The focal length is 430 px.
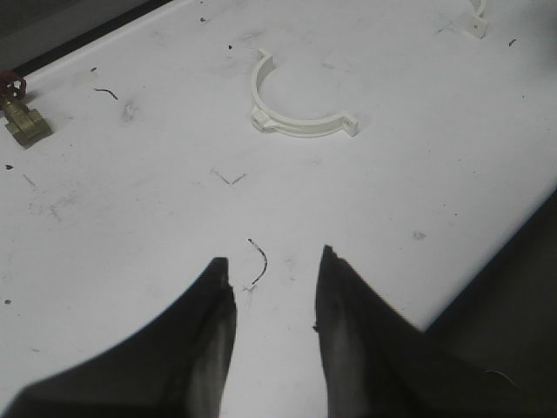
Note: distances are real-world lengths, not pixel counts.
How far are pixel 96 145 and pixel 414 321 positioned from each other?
0.345m

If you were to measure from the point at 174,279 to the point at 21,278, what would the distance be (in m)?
0.131

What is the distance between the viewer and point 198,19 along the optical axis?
21.40 inches

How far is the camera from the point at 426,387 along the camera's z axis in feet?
0.203

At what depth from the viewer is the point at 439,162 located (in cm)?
41.7

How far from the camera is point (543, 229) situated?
0.375 meters

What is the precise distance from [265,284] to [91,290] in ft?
0.475

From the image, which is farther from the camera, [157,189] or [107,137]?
[107,137]

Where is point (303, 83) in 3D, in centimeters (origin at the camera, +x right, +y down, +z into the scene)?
(2.7, -11.9, 47.9)

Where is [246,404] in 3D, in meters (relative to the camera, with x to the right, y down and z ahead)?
(-0.023, 0.155, 0.310)

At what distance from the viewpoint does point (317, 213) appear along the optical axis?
391mm

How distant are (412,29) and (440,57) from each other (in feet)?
0.182

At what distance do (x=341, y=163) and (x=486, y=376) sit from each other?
1.174 feet

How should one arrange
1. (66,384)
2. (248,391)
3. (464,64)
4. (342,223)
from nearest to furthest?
(66,384)
(248,391)
(342,223)
(464,64)

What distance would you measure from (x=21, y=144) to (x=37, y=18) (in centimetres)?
14.7

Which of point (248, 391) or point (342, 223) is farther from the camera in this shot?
point (342, 223)

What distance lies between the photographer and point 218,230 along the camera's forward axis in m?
0.385

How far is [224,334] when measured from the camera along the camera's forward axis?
0.104m

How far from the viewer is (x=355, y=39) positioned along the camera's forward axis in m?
0.516

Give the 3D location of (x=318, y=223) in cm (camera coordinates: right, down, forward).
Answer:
(3.6, 3.1, 38.6)

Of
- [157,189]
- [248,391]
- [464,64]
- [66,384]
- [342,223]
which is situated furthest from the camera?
[464,64]

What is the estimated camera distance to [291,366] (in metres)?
0.322

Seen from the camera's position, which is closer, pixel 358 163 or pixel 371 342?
pixel 371 342
